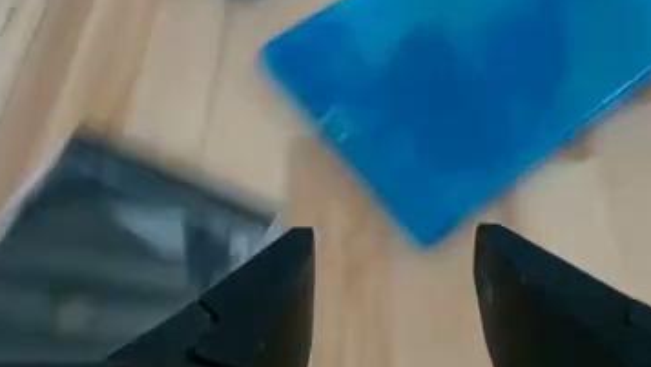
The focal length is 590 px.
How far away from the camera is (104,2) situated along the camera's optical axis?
374 millimetres

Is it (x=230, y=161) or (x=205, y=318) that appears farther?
(x=230, y=161)

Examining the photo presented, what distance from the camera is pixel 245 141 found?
29.9 centimetres

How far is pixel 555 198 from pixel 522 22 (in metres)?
0.099

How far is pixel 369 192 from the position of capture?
0.890ft

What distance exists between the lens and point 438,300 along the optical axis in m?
0.241

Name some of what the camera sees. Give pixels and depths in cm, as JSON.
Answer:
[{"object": "grey jewel case", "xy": [86, 265], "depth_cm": 27.1}]

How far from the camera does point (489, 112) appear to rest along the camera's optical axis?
0.899ft

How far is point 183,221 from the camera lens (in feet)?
0.895

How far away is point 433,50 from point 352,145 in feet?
0.227

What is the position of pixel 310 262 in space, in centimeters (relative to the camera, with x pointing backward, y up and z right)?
(-9.9, -1.3, -0.2)

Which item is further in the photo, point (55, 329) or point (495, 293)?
point (55, 329)

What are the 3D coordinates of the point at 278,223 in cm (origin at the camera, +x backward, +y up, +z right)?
(-27.1, -1.8, -2.1)

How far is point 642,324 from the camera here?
0.068 meters

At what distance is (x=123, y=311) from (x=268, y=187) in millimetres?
83

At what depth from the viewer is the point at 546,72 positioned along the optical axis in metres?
0.280

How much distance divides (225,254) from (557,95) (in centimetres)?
16.9

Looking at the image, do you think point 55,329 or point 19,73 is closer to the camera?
point 55,329
